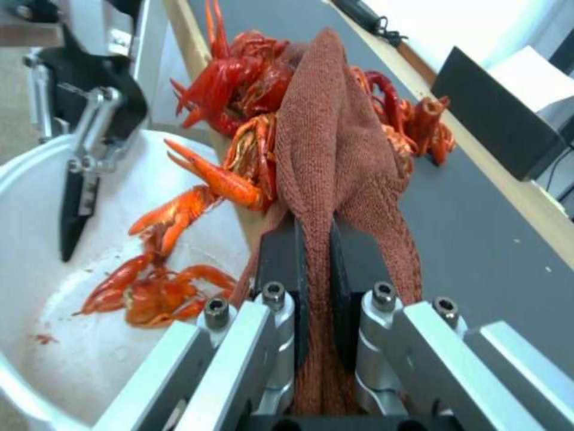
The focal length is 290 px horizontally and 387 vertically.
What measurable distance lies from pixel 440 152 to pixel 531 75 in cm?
42.9

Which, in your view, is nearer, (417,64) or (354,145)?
(354,145)

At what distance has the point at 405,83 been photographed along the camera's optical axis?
0.564 m

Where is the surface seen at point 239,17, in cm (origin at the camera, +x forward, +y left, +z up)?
(33.6, 5.5, 17.3)

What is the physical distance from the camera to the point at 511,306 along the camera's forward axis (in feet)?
0.739

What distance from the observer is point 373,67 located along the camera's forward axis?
489 mm

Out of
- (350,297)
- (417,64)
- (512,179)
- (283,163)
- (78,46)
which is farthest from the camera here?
(417,64)

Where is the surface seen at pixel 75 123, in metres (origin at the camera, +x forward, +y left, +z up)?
(0.244, 0.178, 0.059)

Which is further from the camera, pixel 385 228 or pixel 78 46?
pixel 78 46

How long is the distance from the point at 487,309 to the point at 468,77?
501 millimetres

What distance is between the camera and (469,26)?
67.2 centimetres

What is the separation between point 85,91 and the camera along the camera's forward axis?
0.232 metres

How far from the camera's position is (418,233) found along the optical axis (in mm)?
230

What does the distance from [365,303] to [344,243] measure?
0.024 m

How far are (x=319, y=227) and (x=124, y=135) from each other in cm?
21.2

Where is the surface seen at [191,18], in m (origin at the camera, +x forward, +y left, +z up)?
(0.257, 0.085, 0.131)

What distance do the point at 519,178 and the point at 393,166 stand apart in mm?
526

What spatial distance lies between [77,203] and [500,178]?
597mm

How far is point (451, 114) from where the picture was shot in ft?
1.975

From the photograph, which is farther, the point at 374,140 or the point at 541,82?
the point at 541,82

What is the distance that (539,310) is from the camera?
0.245 meters

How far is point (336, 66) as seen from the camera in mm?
154

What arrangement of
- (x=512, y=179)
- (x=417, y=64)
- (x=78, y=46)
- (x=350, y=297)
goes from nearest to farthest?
(x=350, y=297)
(x=78, y=46)
(x=512, y=179)
(x=417, y=64)
